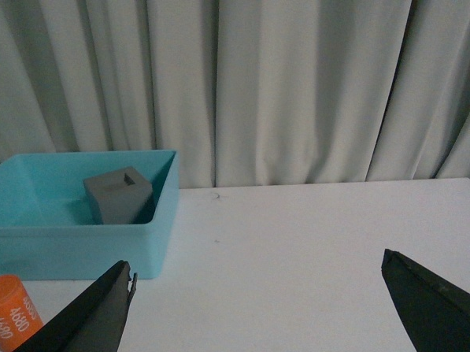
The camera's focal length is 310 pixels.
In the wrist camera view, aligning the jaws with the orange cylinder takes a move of 23.0 centimeters left and 18.8 centimeters down.
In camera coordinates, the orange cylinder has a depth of 31.8 centimeters.
